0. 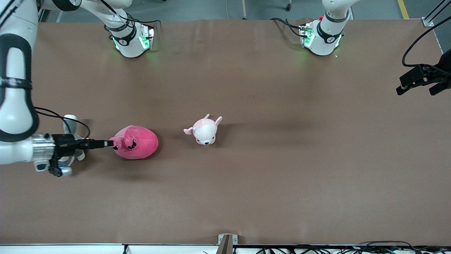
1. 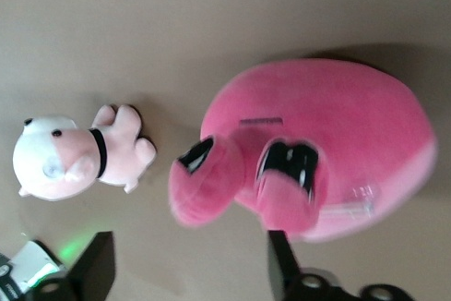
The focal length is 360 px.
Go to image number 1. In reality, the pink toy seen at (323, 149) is 17.5 centimetres wide.
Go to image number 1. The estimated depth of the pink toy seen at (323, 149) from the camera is 22.7 centimetres.
